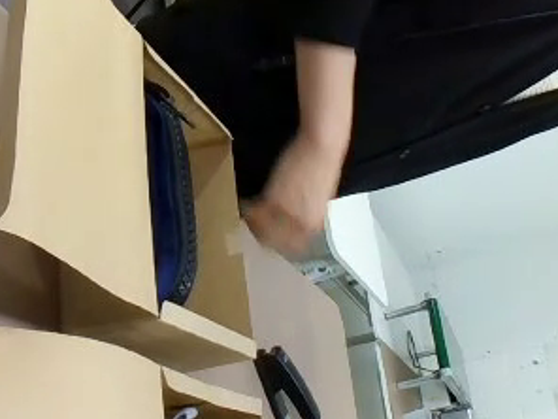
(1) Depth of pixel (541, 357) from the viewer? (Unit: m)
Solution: 3.511
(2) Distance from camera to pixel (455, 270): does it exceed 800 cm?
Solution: no
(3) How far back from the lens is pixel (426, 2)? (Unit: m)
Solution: 0.729
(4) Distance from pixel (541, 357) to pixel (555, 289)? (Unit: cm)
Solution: 40.2
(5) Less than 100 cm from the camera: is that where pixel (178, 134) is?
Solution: yes
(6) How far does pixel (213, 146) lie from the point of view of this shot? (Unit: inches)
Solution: 26.9
